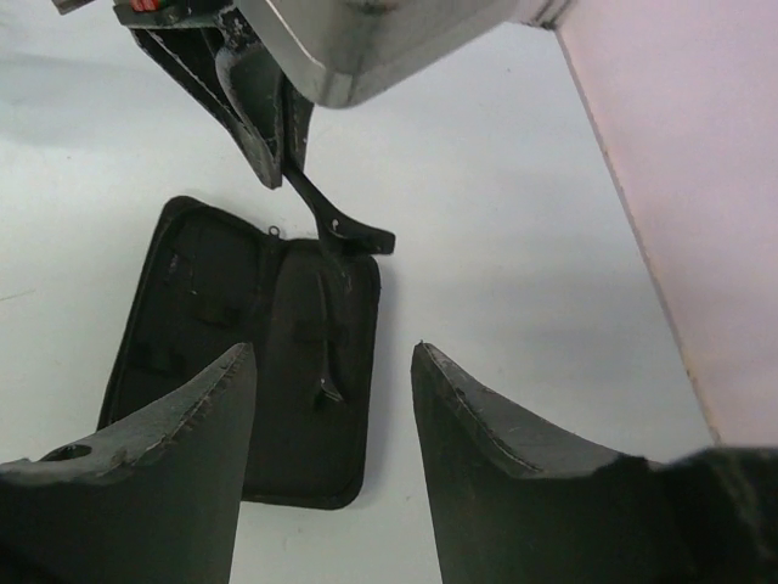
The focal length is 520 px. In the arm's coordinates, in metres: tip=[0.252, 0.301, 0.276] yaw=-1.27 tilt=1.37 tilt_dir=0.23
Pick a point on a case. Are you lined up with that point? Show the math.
Case: pixel (238, 286)
Going straight down, the gripper lands at: (207, 476)
Error right in the picture ≈ 0.007 m
Error up in the picture ≈ 0.144 m
Picture right, in the arm's axes = (cos(yaw), sin(yaw)) = (cos(-1.27), sin(-1.27)) = (0.296, -0.955)
Picture up, in the arm's axes = (-sin(yaw), cos(yaw)) = (0.955, 0.296)
Move = error right × picture right + error up × picture up = 0.007 × (0.296, -0.955) + 0.144 × (0.955, 0.296) = (0.140, 0.036) m
Goal = tip + move = (0.252, 0.301) + (0.140, 0.036) = (0.392, 0.337) m
Length of the move = √(0.140² + 0.036²) = 0.145 m
Lined up (within 0.02 m)? 0.145 ≥ 0.02, so no
